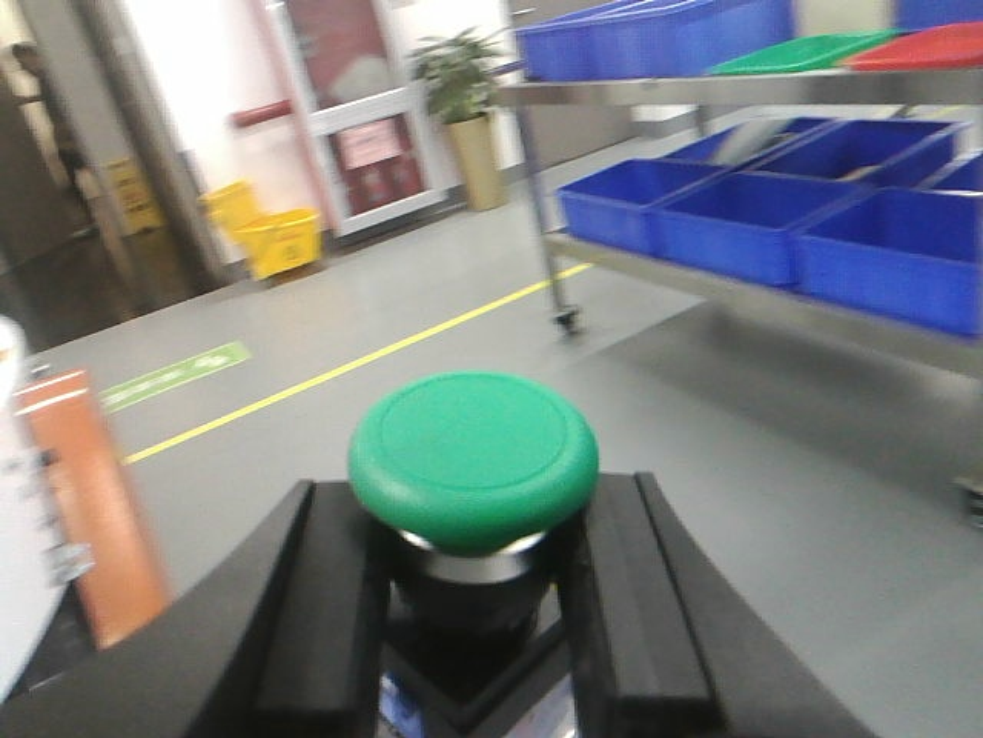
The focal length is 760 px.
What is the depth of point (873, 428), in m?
1.867
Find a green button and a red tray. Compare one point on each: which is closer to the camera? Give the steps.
Green button: pixel (472, 462), depth ≈ 9.8 cm
Red tray: pixel (943, 46), depth ≈ 131.6 cm
Compare the depths: 9.8 < 131.6
Answer: green button
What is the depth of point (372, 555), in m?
0.096
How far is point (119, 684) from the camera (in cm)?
6.8
